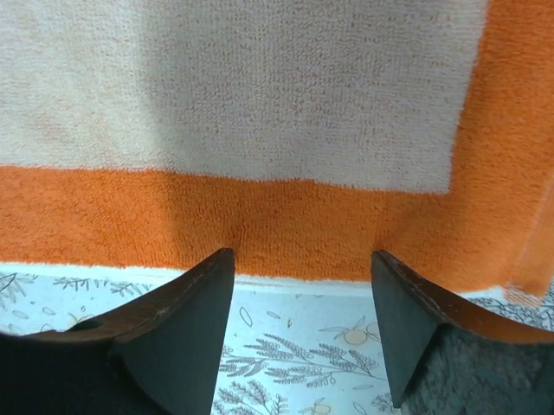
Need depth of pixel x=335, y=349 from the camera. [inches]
7.5 in
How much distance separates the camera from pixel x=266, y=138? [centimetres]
13.9 cm
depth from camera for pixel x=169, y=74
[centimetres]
13.1 cm
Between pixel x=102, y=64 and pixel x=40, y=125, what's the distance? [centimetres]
3.4 cm
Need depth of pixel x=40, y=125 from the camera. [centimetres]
14.0 cm
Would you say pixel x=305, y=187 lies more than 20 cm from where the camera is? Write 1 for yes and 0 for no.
0
